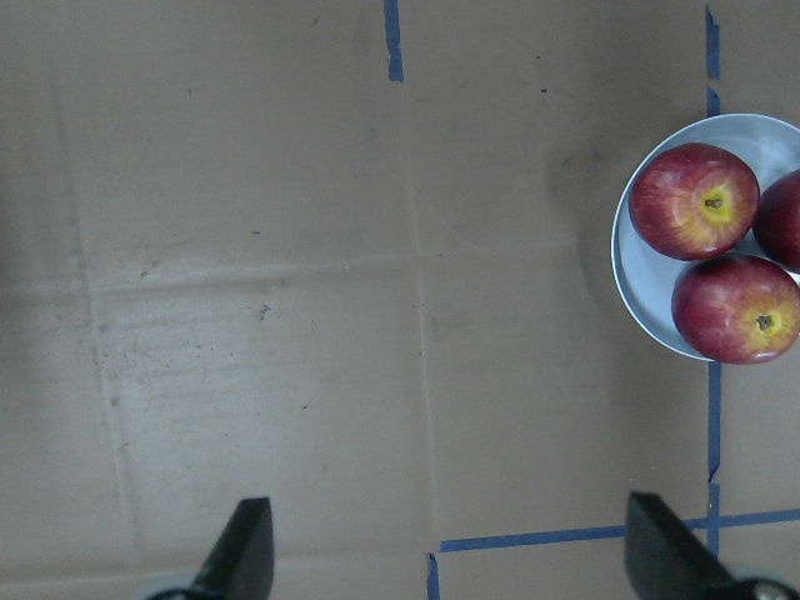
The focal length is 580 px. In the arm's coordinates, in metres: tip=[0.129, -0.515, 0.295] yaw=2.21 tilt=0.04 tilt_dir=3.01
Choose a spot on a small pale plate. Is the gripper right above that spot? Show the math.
Small pale plate: at (765, 143)
Where the gripper would land: (411, 347)
Offset right in the image ≈ 0.265 m
Offset up in the image ≈ 0.147 m
Image right, in the arm's axes = (cos(yaw), sin(yaw)) = (cos(2.21), sin(2.21)) = (-0.597, 0.803)
Image up, in the arm's axes = (-sin(yaw), cos(yaw)) = (-0.803, -0.597)
Move = offset right * image right + offset up * image up = 0.265 * (-0.597, 0.803) + 0.147 * (-0.803, -0.597) = (-0.276, 0.125) m
New position = tip + move = (0.129, -0.515) + (-0.276, 0.125) = (-0.147, -0.390) m
Distance to move = sqrt((-0.276)^2 + 0.125^2) = 0.303 m
Lined up (within 0.02 m)? 0.303 >= 0.02, so no
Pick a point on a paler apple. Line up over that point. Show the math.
Paler apple: at (693, 205)
Where the gripper would land: (411, 347)
Offset right in the image ≈ 0.180 m
Offset up in the image ≈ 0.098 m
Image right, in the arm's axes = (cos(yaw), sin(yaw)) = (cos(2.21), sin(2.21)) = (-0.597, 0.803)
Image up, in the arm's axes = (-sin(yaw), cos(yaw)) = (-0.803, -0.597)
Move = offset right * image right + offset up * image up = 0.180 * (-0.597, 0.803) + 0.098 * (-0.803, -0.597) = (-0.186, 0.086) m
New position = tip + move = (0.129, -0.515) + (-0.186, 0.086) = (-0.057, -0.429) m
Distance to move = sqrt((-0.186)^2 + 0.086^2) = 0.205 m
Already lined up (within 0.02 m)? 0.205 >= 0.02, so no
